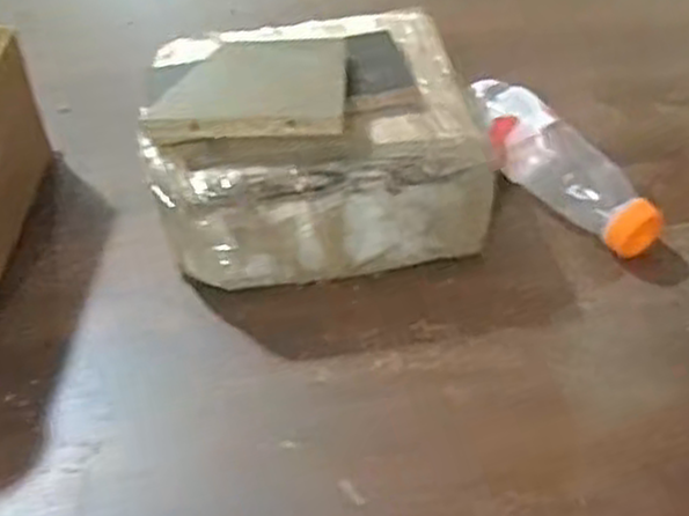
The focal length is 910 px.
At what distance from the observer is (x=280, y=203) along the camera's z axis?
585 mm

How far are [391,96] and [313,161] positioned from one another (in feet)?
0.277

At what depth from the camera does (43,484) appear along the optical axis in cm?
54.1

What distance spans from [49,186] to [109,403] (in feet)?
0.742

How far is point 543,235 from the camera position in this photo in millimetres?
667

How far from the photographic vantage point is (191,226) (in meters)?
0.595

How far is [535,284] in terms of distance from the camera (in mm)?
640

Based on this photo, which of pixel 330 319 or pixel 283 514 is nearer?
pixel 283 514

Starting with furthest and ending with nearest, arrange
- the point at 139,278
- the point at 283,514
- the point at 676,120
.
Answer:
the point at 676,120 → the point at 139,278 → the point at 283,514

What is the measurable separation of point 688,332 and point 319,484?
26.6cm

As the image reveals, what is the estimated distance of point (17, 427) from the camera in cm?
56.8

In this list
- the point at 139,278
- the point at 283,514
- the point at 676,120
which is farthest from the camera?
the point at 676,120

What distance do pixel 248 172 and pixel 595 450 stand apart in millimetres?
275

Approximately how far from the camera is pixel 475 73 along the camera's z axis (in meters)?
1.014

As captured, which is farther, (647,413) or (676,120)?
(676,120)

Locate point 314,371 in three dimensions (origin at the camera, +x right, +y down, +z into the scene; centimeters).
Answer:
(-2.0, 7.4, 58.8)

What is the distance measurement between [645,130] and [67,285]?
0.474m

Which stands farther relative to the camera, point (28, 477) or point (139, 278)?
point (139, 278)

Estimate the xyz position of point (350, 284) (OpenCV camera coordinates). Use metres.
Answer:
(0.004, 0.018, 0.643)

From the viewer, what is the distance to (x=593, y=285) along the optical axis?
0.633 metres

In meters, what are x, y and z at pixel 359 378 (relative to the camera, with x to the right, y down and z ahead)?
(0.010, 0.078, 0.584)

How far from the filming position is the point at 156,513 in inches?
20.78

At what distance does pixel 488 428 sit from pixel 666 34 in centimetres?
55.9
